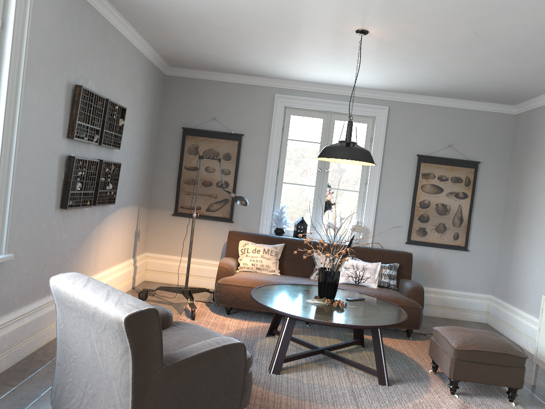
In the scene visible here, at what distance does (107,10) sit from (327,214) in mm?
3448

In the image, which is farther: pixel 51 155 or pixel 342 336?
pixel 342 336

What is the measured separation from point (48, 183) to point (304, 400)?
2.35 meters

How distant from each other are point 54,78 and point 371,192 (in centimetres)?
392

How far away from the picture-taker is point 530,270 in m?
5.15

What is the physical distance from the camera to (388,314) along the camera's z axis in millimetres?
3757

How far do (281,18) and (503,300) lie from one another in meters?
4.23

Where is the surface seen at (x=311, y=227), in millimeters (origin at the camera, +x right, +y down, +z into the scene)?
(503, 330, 6072)

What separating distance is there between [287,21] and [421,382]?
3065 mm

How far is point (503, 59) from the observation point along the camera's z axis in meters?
4.15

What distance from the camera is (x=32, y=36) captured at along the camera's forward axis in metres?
3.00

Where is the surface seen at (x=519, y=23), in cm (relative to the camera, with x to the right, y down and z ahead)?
(175, -126, 334)

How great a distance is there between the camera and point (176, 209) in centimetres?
605

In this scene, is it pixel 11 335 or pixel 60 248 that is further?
pixel 60 248

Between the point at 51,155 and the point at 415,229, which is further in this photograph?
the point at 415,229

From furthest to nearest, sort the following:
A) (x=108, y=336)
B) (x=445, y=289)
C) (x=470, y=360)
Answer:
(x=445, y=289), (x=470, y=360), (x=108, y=336)

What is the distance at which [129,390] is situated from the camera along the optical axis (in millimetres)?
2063

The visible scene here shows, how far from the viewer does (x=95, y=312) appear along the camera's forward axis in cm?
215

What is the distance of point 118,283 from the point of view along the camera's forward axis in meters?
5.07

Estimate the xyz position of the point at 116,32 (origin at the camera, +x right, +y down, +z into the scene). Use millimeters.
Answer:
(-1429, -1547, 4331)

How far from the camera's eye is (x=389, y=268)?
523 cm

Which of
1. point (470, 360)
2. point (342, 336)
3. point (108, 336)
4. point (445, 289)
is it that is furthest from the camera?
point (445, 289)

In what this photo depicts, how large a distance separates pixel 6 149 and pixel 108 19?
1.79 m
